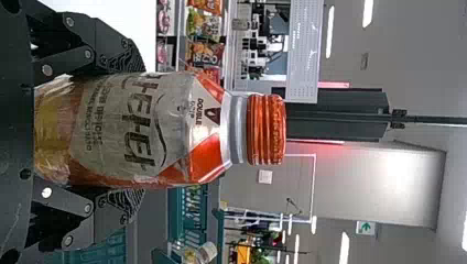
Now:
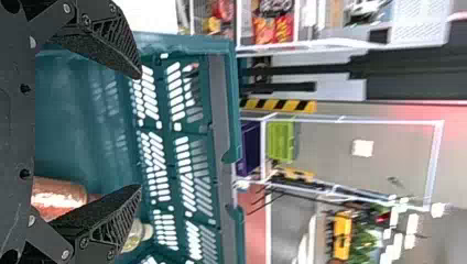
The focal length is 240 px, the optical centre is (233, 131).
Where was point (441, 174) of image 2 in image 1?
[316, 193]
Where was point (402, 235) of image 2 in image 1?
[291, 254]
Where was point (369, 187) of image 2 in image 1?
[270, 210]
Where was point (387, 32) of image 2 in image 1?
[283, 91]
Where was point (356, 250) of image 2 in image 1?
out of view
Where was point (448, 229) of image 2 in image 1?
[321, 241]
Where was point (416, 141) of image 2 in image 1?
[301, 169]
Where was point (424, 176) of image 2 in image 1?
[307, 196]
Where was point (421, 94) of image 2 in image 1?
[304, 134]
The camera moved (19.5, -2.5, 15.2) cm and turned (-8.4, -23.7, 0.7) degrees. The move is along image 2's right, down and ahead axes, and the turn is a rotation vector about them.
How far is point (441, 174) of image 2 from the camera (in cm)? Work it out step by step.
In image 1: (316, 193)
Lens distortion: small
Without the rotation = (316, 193) rotated by (8.4, 23.7, -0.7) degrees = (450, 166)
Disparity in x = 450 - 441 = 9 px, too small to triangulate
Depth by eye ≈ 164.8 cm
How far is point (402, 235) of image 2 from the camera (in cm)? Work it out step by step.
In image 1: (291, 254)
Lens distortion: small
Without the rotation = (291, 254) rotated by (8.4, 23.7, -0.7) degrees = (408, 231)
Disparity in x = 408 - 402 = 6 px, too small to triangulate
Depth by eye ≈ 608.1 cm
